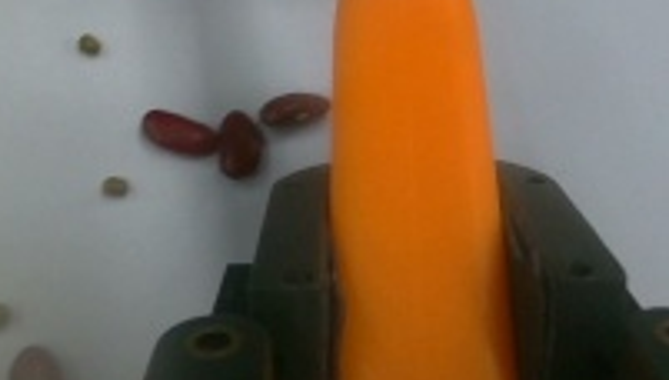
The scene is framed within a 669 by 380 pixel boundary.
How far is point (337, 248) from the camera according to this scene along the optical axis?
0.086 metres

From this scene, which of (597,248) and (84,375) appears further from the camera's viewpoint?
(84,375)

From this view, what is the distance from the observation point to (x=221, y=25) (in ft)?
0.577

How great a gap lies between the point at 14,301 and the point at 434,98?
97 millimetres

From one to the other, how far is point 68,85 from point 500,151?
0.102m

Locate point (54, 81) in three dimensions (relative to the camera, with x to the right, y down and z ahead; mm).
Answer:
(-62, -24, 160)

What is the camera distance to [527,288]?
0.257 feet

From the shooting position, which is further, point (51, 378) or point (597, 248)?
point (51, 378)

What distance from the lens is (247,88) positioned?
170 mm

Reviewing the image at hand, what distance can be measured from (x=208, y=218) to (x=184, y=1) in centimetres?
5.7

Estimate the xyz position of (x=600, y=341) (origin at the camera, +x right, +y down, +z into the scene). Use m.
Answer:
(0.027, 0.016, 0.074)

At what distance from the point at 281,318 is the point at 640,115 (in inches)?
5.93

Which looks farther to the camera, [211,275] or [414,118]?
[211,275]

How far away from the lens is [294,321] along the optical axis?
2.97 inches

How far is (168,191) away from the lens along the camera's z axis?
0.508ft

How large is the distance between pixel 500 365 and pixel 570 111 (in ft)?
0.408

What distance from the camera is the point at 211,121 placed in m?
0.164

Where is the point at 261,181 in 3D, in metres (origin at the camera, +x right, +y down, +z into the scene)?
(-0.016, -0.002, 0.160)

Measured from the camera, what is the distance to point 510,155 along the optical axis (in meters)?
0.178

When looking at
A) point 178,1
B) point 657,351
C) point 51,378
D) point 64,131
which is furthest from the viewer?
point 178,1

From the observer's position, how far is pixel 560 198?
0.092 meters

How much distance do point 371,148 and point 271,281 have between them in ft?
0.062

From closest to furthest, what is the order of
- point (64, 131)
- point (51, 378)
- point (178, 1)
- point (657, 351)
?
point (657, 351) → point (51, 378) → point (64, 131) → point (178, 1)
